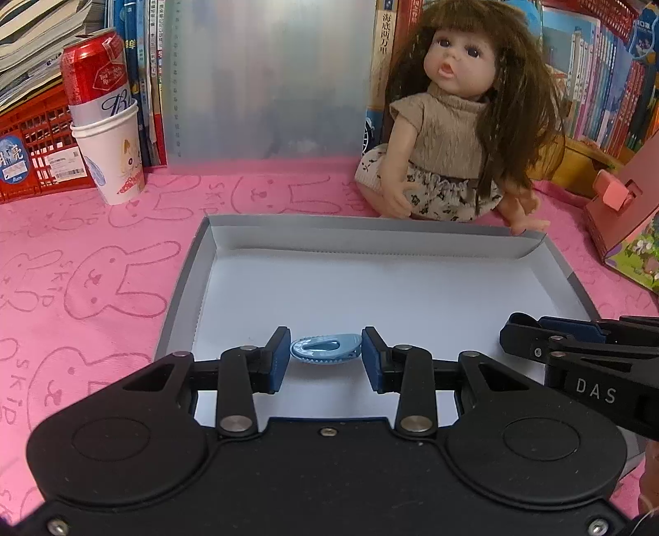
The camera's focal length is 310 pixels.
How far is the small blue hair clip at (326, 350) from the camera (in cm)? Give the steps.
Physical size ≈ 1.5 cm
Edge pixels: (325, 335), (327, 364)
Apparent size = √((327 - 325)² + (364 - 335)²) = 29 px
Depth = focal length · physical size / apparent size = 310 · 1.5 / 29 = 16.0 cm
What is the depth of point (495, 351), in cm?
18.4
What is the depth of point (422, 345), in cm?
18.5
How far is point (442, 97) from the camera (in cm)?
23.5
